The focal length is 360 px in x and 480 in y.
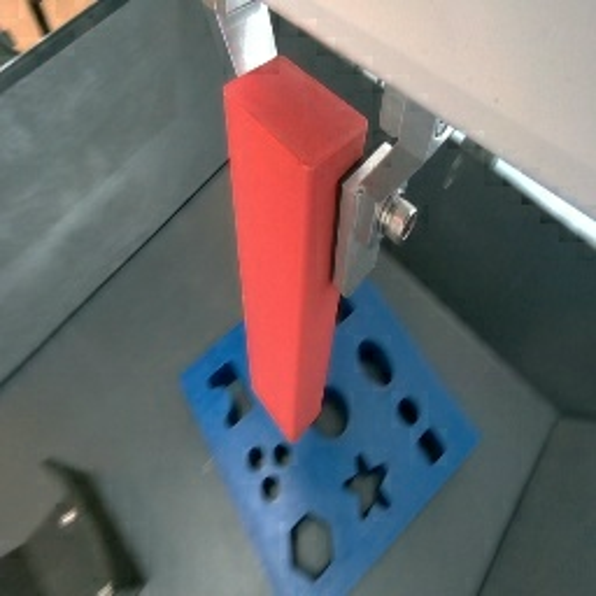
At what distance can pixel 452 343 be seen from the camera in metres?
0.454

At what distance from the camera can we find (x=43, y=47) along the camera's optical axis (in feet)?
1.495

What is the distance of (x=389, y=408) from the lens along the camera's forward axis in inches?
14.95

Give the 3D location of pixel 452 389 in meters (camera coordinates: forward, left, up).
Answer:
(0.434, -0.194, -0.083)

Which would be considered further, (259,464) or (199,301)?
(199,301)

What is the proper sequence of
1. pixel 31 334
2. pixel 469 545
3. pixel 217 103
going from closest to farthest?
pixel 469 545
pixel 31 334
pixel 217 103

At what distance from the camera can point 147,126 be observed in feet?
1.693

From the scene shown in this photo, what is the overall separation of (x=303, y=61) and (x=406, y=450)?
380mm

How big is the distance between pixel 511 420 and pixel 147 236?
507mm

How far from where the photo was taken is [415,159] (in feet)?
0.358

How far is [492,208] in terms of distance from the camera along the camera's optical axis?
381 millimetres

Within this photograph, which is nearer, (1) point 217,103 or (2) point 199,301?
(2) point 199,301

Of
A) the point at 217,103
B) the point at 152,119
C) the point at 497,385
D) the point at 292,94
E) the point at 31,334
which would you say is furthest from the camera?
the point at 217,103

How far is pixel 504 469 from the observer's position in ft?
1.312

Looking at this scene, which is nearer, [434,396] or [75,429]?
[434,396]

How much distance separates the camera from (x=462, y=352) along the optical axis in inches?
17.71

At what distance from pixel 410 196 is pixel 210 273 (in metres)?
0.275

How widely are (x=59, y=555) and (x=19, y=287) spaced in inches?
9.80

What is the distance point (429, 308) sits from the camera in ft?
1.551

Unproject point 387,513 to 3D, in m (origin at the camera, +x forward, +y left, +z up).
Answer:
(0.345, -0.092, -0.154)

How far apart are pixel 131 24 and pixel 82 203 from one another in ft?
0.650

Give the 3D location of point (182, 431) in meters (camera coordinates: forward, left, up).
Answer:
(0.431, 0.129, -0.120)

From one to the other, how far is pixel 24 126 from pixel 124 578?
416 millimetres
